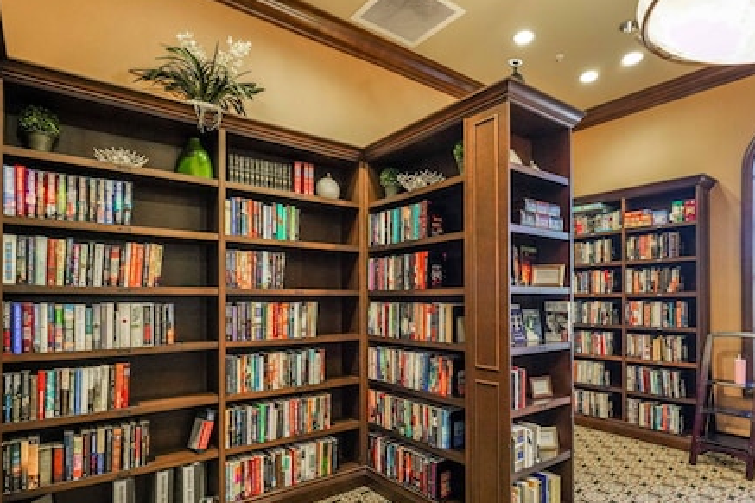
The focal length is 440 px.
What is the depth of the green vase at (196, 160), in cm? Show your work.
Edge pixels: (194, 136), (194, 177)
Physical size ≈ 23.6 cm
Size in pixels = 177 - 136 = 41 px
Depth = focal length · physical size / size in pixels = 440 · 23.6 / 41 = 253.3 cm
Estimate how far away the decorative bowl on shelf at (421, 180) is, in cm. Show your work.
Edge pixels: (397, 183), (445, 177)
Physical size ≈ 32.7 cm
Size in pixels = √((445 - 397)² + (183 - 177)²) = 48 px
Depth = focal length · physical size / size in pixels = 440 · 32.7 / 48 = 299.8 cm
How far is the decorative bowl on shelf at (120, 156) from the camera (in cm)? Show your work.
Edge pixels: (92, 152), (149, 160)
Physical size ≈ 30.7 cm
Size in pixels = √((149 - 92)² + (160 - 152)²) = 58 px
Depth = focal length · physical size / size in pixels = 440 · 30.7 / 58 = 232.9 cm
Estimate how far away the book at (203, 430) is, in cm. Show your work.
Edge pixels: (207, 408), (197, 452)
Physical size ≈ 26.5 cm
Size in pixels = √((207 - 197)² + (452 - 408)²) = 45 px
Depth = focal length · physical size / size in pixels = 440 · 26.5 / 45 = 259.1 cm
